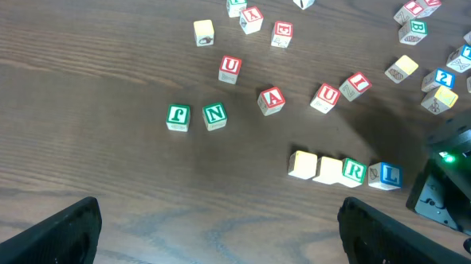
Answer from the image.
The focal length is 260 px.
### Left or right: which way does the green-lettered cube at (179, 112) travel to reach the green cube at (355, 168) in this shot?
right

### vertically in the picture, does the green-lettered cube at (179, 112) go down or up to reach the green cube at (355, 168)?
down

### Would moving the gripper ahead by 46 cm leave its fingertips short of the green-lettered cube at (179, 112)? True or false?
false

